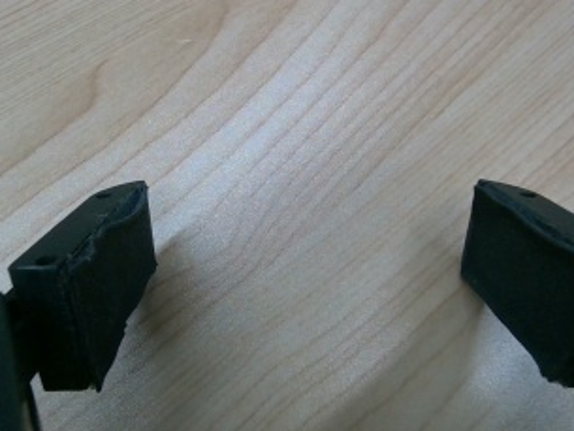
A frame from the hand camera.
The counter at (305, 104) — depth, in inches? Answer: 4.8 in
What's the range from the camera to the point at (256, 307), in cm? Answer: 9.6 cm
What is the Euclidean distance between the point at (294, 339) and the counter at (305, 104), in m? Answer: 0.068 m
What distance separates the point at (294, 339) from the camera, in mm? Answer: 94 mm
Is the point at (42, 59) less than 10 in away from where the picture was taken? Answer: Yes
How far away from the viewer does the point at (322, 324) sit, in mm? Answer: 95 mm
